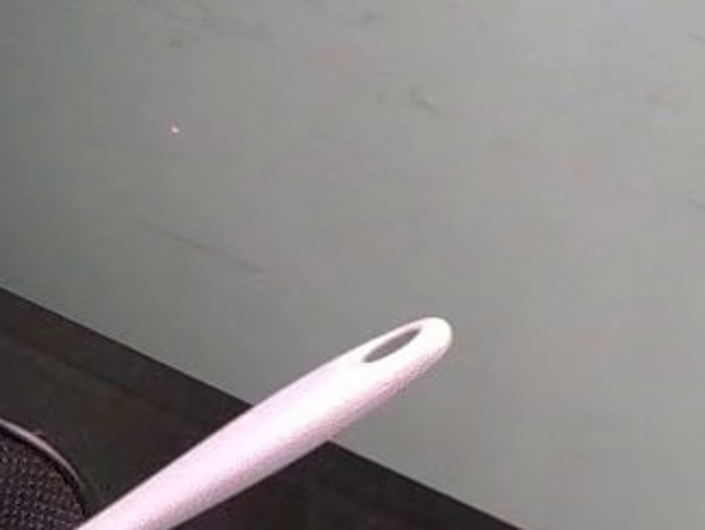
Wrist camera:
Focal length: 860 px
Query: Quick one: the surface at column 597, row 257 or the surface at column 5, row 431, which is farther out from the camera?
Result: The surface at column 597, row 257.
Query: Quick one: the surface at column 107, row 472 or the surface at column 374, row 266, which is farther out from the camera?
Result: The surface at column 374, row 266.
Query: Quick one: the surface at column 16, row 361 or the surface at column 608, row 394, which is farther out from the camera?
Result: The surface at column 608, row 394.
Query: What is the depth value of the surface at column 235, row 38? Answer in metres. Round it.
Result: The surface at column 235, row 38 sits about 0.71 meters away.
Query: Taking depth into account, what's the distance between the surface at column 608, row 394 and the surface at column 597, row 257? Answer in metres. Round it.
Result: I get 0.12 meters.
